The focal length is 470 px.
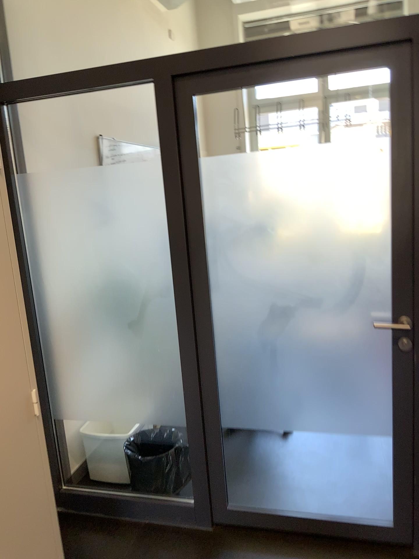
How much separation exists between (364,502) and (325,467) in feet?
1.08

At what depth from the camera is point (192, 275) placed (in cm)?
204

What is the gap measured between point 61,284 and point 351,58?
1.60 m

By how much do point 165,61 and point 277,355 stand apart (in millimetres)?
1322

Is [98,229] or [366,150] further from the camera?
[98,229]

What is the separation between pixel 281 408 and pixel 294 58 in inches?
57.3

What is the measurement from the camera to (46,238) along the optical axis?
7.40ft

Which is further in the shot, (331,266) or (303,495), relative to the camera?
(303,495)

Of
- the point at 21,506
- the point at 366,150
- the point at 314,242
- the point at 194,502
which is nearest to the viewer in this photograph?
the point at 21,506

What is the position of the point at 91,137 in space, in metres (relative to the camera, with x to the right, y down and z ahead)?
(-0.74, -0.86, 2.94)

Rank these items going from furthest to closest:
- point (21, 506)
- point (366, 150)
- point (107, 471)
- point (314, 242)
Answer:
point (107, 471), point (314, 242), point (366, 150), point (21, 506)

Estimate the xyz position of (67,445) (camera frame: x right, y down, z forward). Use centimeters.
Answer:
(-80, 98, 266)

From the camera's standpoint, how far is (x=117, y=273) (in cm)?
216

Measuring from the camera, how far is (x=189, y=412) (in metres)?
2.18

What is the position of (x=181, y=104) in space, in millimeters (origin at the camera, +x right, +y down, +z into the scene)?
(-113, -695, 1921)

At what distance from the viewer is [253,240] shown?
1.98 m

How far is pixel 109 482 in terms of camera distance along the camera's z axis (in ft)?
8.19

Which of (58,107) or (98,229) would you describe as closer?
(98,229)

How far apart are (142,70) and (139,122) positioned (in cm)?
160

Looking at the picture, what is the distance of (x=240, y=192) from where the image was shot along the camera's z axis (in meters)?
1.96

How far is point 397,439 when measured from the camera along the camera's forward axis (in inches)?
76.2

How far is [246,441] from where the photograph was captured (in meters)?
2.91

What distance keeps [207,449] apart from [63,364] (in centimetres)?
83
